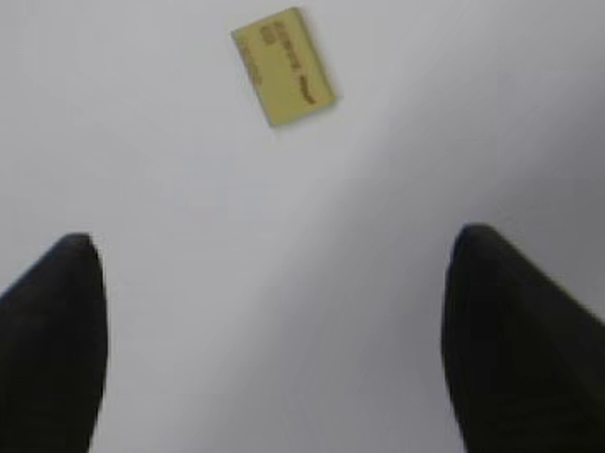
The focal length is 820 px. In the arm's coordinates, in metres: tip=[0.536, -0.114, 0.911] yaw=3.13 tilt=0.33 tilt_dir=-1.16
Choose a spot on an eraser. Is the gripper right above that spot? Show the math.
Eraser: pixel (282, 66)
Where the gripper would land: (328, 147)
Error right in the picture ≈ -0.013 m
Error up in the picture ≈ 0.025 m
Picture right, in the arm's axes = (cos(yaw), sin(yaw)) = (cos(3.13), sin(3.13)) = (-1.000, 0.012)
Picture up, in the arm's axes = (-sin(yaw), cos(yaw)) = (-0.012, -1.000)
Move = error right * picture right + error up * picture up = -0.013 * (-1.000, 0.012) + 0.025 * (-0.012, -1.000) = (0.013, -0.025) m
Goal = tip + move = (0.536, -0.114) + (0.013, -0.025) = (0.549, -0.139) m
Length of the move = sqrt(0.013^2 + (-0.025)^2) = 0.028 m
Lined up (within 0.02 m)? 0.028 >= 0.02, so no
